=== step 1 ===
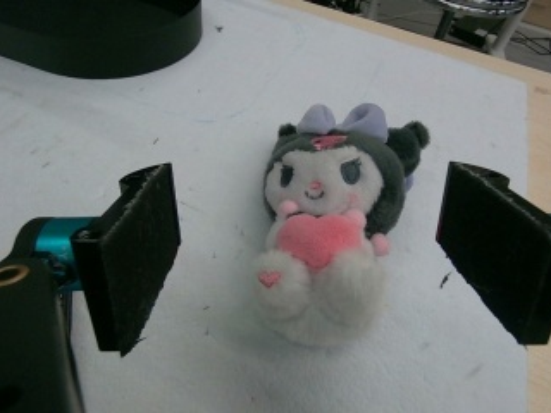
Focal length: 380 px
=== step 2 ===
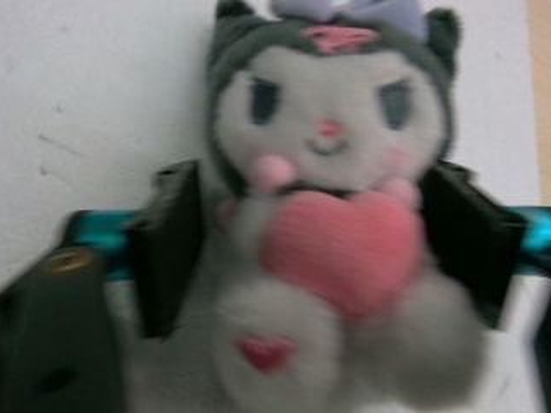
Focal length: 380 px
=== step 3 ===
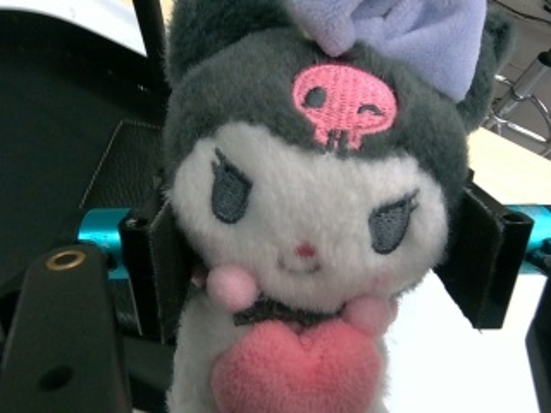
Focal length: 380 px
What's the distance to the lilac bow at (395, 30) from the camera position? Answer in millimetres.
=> 81 mm
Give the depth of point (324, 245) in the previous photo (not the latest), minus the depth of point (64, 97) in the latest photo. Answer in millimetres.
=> -167 mm
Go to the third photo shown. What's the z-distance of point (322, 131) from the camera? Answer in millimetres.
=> 72 mm
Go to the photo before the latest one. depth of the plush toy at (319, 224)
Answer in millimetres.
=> 71 mm
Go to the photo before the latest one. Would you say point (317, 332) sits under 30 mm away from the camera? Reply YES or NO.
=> NO
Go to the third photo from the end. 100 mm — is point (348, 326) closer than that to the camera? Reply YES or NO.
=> NO
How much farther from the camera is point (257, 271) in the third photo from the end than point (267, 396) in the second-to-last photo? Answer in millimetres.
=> 78 mm
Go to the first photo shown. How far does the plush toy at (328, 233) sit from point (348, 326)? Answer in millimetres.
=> 35 mm
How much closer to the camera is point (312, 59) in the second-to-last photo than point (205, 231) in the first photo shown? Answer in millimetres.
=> 111 mm
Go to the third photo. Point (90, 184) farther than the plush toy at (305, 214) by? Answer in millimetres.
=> 135 mm
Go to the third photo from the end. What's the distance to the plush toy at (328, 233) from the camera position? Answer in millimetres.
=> 140 mm
